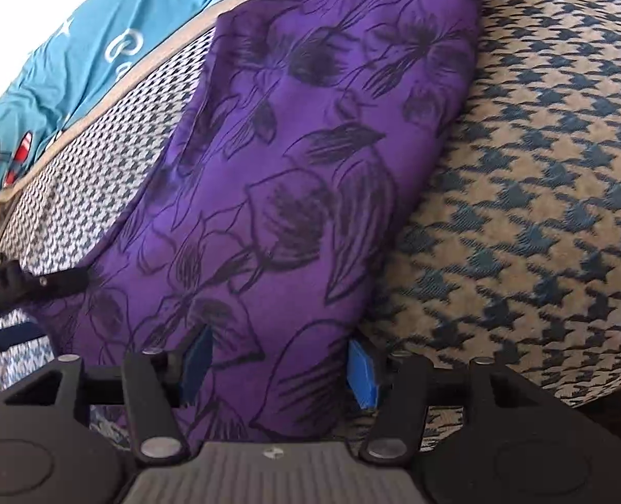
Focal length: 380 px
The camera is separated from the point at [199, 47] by 45 centimeters.
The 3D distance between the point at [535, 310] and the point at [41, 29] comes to 86 centimeters.
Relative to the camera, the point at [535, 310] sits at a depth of 14 centimeters.
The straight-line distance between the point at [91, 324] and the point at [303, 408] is 17 centimeters.
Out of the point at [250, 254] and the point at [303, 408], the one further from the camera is the point at [250, 254].
